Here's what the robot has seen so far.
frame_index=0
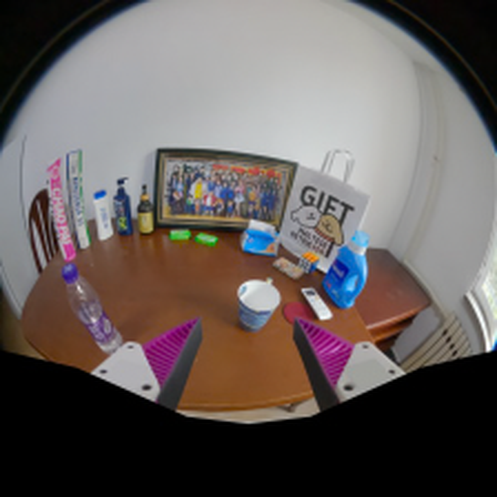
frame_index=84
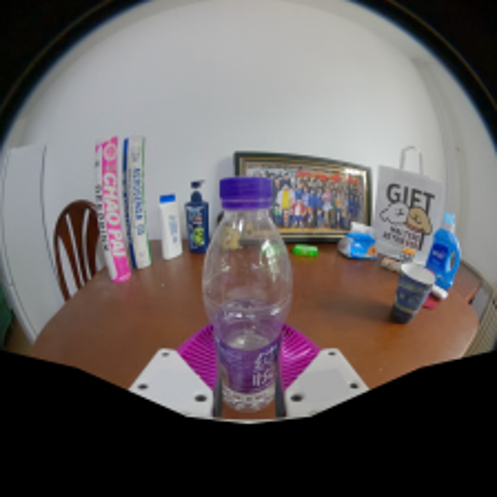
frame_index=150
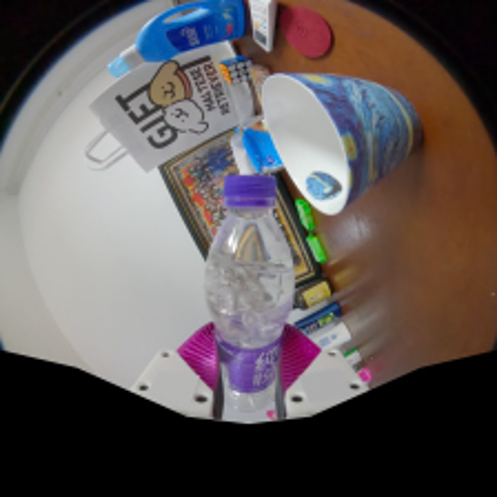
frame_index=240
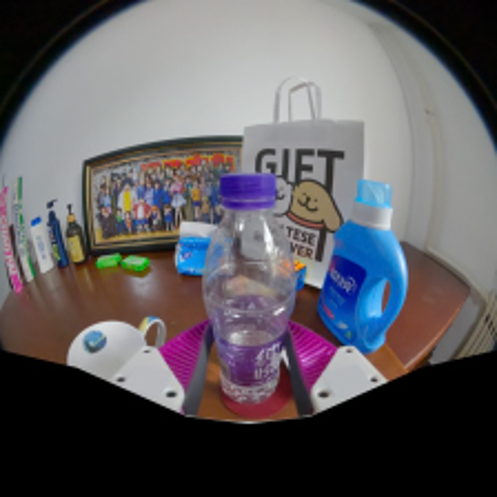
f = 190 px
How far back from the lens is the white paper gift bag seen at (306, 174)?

Around 13.5 inches.

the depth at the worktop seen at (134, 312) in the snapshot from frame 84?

Looks like 13.1 inches.

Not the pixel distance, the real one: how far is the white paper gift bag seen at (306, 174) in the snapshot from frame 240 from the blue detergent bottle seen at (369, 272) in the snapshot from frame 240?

approx 8.8 inches

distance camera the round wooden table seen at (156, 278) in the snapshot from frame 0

I'd say 21.1 inches.

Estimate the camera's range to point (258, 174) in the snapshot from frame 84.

27.1 inches or so.

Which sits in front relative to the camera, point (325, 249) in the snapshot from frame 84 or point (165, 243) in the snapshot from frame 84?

The nearer one is point (165, 243) in the snapshot from frame 84.

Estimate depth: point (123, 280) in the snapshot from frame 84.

Somewhere near 17.2 inches.

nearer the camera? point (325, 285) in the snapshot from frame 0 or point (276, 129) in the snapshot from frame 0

Point (325, 285) in the snapshot from frame 0, I think.

